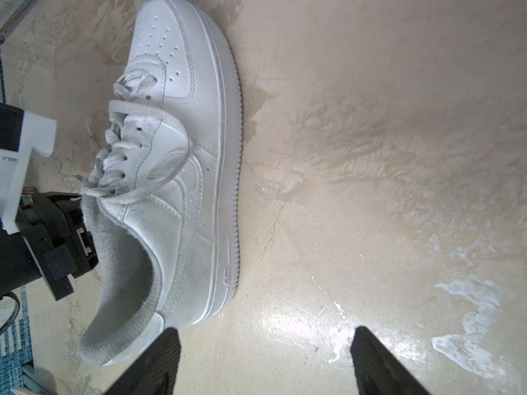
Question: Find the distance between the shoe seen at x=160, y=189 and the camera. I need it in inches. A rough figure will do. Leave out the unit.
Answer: 7

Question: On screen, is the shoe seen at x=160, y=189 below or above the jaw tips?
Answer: above

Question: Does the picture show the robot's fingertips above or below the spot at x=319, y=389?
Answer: above

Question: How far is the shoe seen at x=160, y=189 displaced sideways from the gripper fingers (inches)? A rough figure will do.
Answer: left by 3

